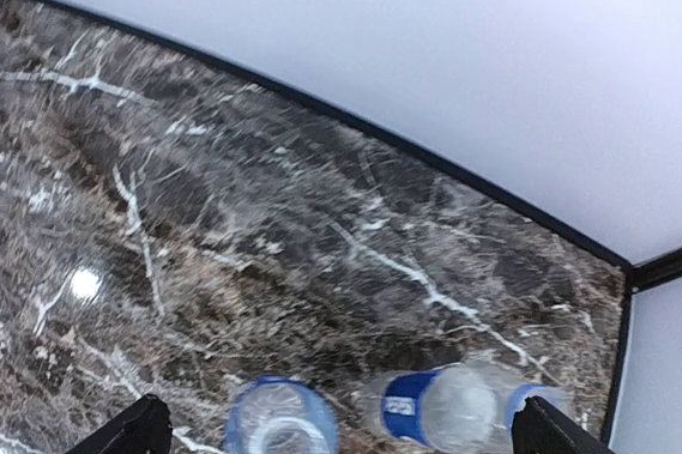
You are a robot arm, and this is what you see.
1. How far forward until the jaws are level with the bottle @ 456,409, in inches? Just the number.
3.3
2. To get my fingers lined up with the bottle @ 456,409, which way and how far do I move sideways, in inches? Just the number. Count right as positive.
+2.5
